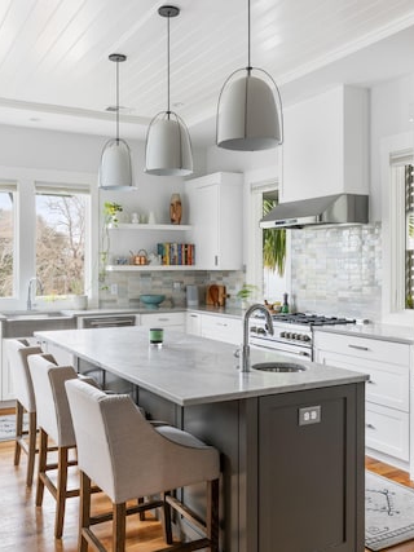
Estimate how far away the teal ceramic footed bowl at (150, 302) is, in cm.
639.1
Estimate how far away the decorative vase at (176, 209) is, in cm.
662.5
